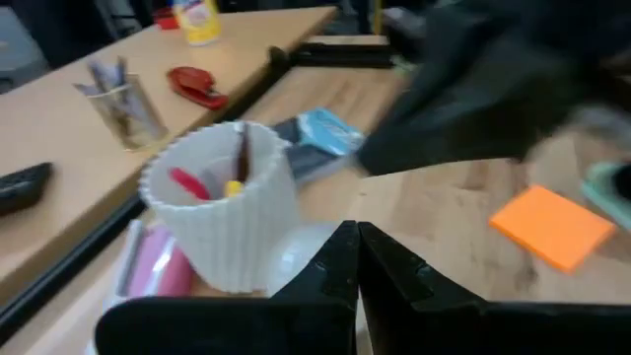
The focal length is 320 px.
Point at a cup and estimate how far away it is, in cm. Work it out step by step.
Pixel: (229, 231)
Edges: (179, 245), (287, 165)
Apparent span = √((287 − 179)² + (245 − 165)²) = 134 px
Physical span ≈ 10.7 cm
Distance from the camera = focal length × physical span ÷ apparent span = 320 × 10.7 ÷ 134 = 25.6 cm
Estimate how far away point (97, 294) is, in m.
0.328
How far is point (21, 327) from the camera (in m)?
0.311
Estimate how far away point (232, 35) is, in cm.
94.5
